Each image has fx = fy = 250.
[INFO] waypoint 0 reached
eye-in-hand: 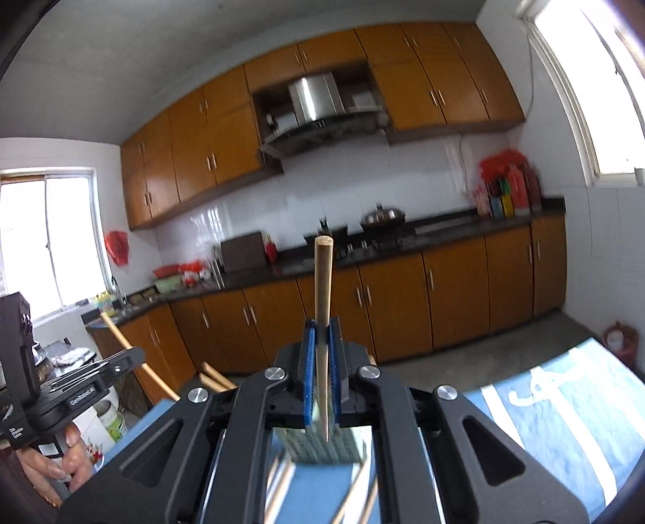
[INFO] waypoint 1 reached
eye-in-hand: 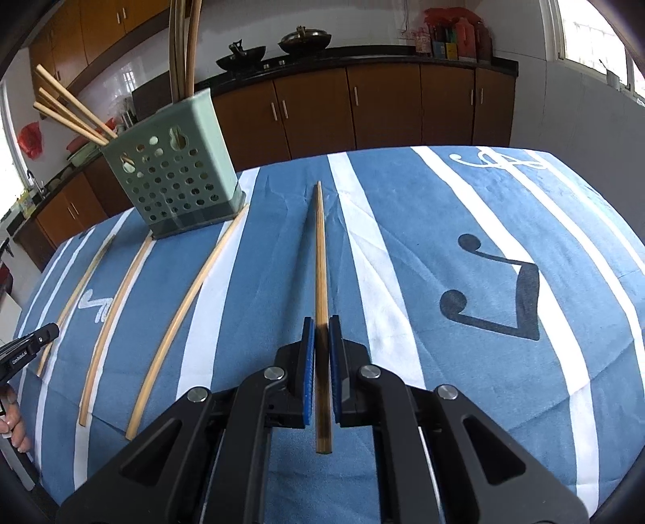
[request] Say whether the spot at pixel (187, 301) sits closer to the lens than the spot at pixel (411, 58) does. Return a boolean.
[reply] True
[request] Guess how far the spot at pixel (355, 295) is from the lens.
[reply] About 0.6 feet.
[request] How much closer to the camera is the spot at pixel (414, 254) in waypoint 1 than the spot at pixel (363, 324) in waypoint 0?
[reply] 4.3 feet.
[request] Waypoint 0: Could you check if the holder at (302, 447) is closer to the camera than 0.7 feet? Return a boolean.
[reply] False
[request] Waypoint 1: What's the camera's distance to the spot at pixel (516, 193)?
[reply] About 0.8 feet.
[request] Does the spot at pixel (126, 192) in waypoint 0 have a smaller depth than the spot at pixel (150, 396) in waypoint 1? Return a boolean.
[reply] False
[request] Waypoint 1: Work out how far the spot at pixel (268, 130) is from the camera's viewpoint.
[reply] About 4.0 feet.
